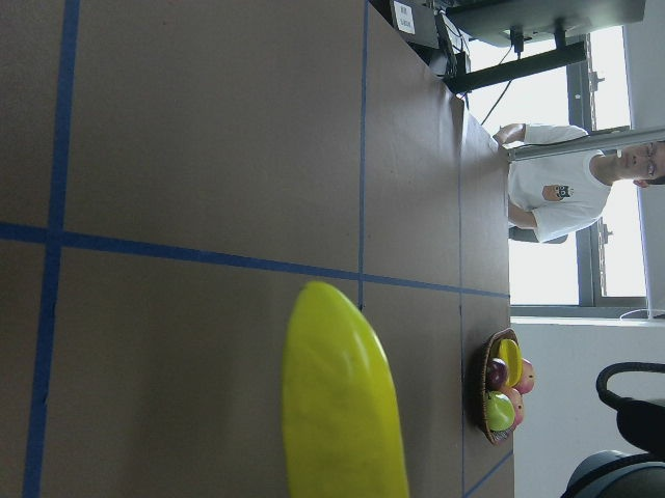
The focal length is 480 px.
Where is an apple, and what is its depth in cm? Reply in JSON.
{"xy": [500, 410], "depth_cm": 92.8}
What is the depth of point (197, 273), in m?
0.41
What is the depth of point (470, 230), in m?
1.03
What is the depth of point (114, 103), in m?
0.35
